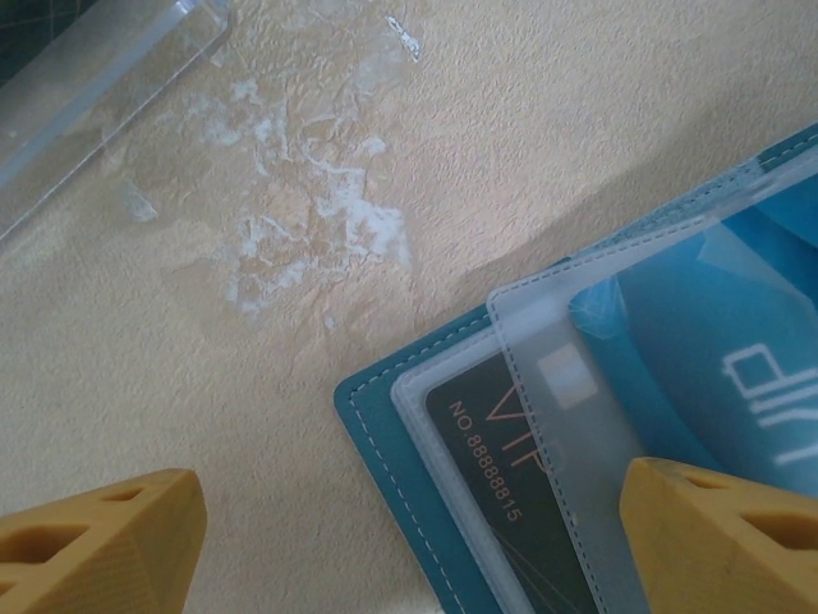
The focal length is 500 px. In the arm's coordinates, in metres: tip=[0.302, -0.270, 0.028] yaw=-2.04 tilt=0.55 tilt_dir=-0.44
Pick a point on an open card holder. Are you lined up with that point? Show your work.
Open card holder: at (384, 429)
Where the gripper would land: (408, 478)
Gap right in the image ~ -0.005 m
Gap up in the image ~ 0.009 m
Image right, in the arm's axes = (cos(yaw), sin(yaw)) = (cos(-2.04), sin(-2.04)) = (-0.452, -0.892)
Image up, in the arm's axes = (-sin(yaw), cos(yaw)) = (0.892, -0.452)
Move = gap right * image right + gap up * image up = -0.005 * (-0.452, -0.892) + 0.009 * (0.892, -0.452) = (0.010, 0.000) m
New position = tip + move = (0.302, -0.270) + (0.010, 0.000) = (0.312, -0.270) m
Distance to move = sqrt(0.010**2 + 0.000**2) = 0.010 m
Lined up (within 0.02 m)? 0.010 < 0.02, so yes
